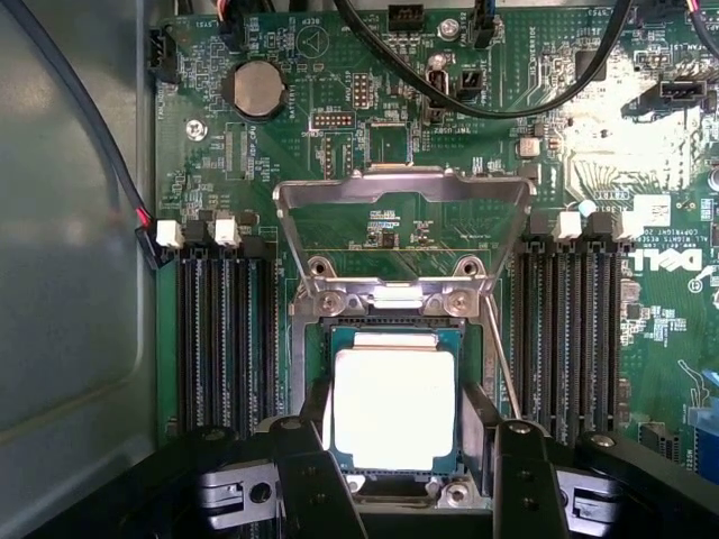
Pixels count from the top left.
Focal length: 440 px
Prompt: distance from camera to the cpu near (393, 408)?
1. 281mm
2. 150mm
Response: 2.

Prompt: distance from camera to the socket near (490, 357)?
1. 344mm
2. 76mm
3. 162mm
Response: 3.

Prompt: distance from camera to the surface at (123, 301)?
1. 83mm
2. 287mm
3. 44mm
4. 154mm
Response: 4.

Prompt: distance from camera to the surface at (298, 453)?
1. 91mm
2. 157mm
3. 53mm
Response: 1.

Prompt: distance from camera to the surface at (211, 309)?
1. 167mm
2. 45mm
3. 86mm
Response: 1.

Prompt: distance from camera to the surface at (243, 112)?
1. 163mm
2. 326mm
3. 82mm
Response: 1.

